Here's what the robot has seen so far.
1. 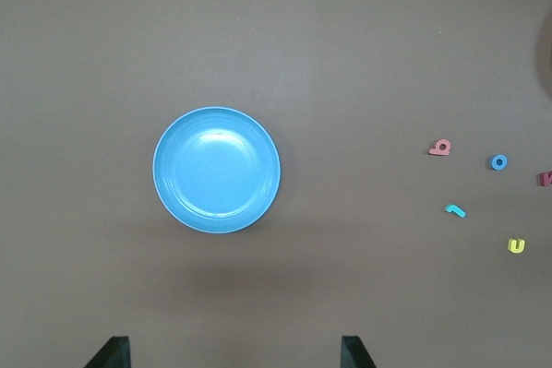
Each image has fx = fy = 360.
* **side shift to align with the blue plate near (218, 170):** left 5.6 cm
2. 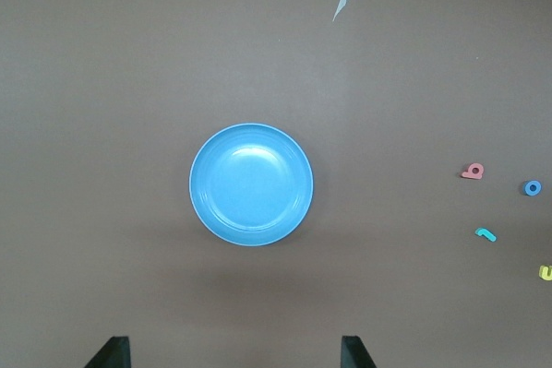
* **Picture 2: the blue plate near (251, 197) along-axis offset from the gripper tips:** 43.3 cm
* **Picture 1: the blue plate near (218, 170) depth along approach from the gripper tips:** 41.9 cm
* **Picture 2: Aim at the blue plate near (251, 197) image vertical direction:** up
